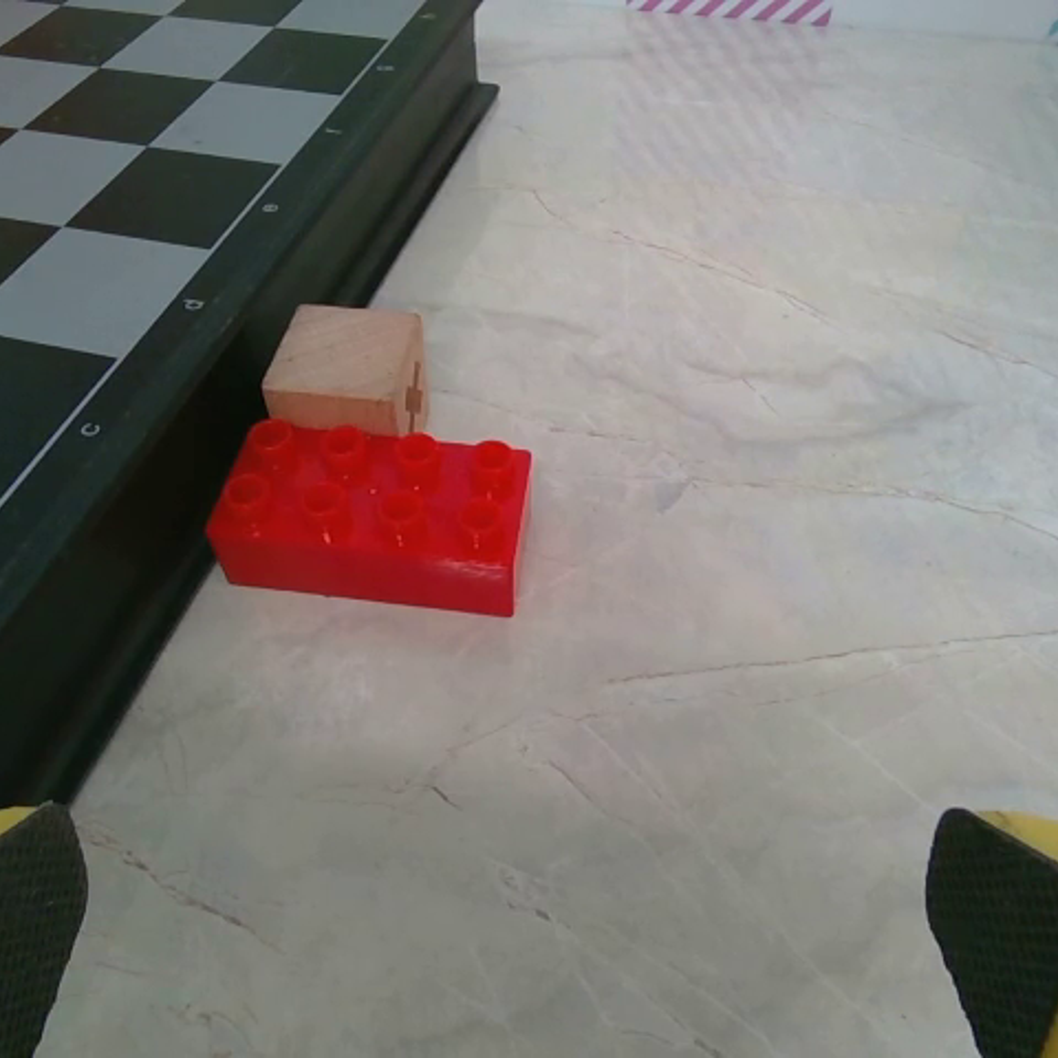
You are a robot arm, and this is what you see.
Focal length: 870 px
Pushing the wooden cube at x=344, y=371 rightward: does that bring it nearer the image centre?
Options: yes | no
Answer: yes
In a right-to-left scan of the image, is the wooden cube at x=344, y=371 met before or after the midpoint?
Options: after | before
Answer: after
